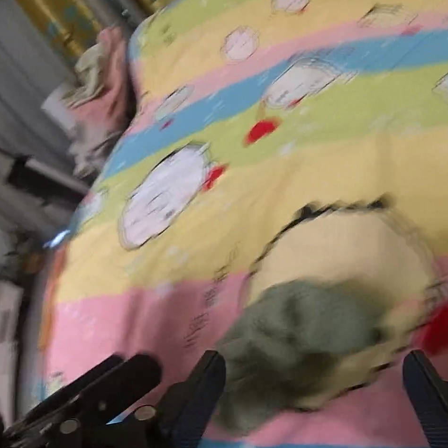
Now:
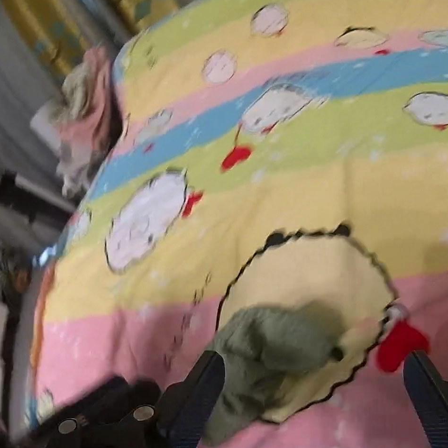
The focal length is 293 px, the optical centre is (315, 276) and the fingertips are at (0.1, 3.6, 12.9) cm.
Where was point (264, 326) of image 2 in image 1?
[298, 304]
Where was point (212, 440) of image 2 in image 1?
[239, 429]
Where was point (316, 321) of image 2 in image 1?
[354, 299]
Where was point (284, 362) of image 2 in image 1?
[319, 344]
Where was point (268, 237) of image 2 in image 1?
[301, 210]
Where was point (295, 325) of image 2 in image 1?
[331, 304]
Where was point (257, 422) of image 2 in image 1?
[289, 410]
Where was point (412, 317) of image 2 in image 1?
out of view
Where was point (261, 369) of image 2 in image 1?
[294, 351]
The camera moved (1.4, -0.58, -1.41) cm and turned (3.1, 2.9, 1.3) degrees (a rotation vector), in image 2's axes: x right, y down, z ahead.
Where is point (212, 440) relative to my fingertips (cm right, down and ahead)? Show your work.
In image 1: (239, 429)
Lens distortion: too large to triangulate
Depth by eye ≈ 15.1 cm
Right of the camera ≈ -6.3 cm
Down from the camera ≈ 10.0 cm
Offset = (right, down, depth) − fingertips = (-6.3, 10.0, 15.1) − (0.1, 3.6, 12.9) = (-6.4, 6.4, 2.2) cm
If I closed now, would that point be between the fingertips? no
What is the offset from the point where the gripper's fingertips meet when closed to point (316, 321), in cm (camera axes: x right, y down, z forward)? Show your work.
In image 1: (354, 299)
Lens distortion: small
Corrected for the turn = (354, 299) rotated by (-3.1, -2.9, -1.3) degrees = (340, 314)
Parallax in x = 340 − 316 = 24 px
Pixels from centre = 340 − 315 = 25 px
Depth = (focal length × move right − pixels from centre × move ahead) / parallax = (293 × 1.4 − 25 × (-1.41)) / 24 = (410.2 − (-35.25)) / 24 = 445.45 / 24 = 18.6 cm
Right of the camera = (x − centre x) × depth / focal length = (316 − 315) × 18.6 / 293 = 0.1 cm
Down from the camera = (y − centre y) × depth / focal length = (321 − 276) × 18.6 / 293 = 2.9 cm
Offset = (right, down, depth) − fingertips = (0.1, 2.9, 18.6) − (0.1, 3.6, 12.9) = (0.0, -0.7, 5.7) cm
If I closed now, would that point be between the fingertips? no
